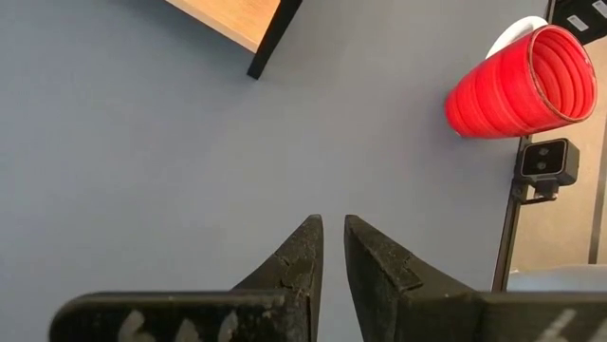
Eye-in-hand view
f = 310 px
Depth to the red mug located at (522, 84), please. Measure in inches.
It's 9.7 inches away.
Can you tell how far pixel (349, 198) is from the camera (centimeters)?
I'd say 28.3 centimeters.
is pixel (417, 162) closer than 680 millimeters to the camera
yes
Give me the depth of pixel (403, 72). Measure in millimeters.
Estimated at 325 millimeters.
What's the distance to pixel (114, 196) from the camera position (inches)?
It's 8.5 inches away.
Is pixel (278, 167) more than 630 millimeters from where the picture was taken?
no
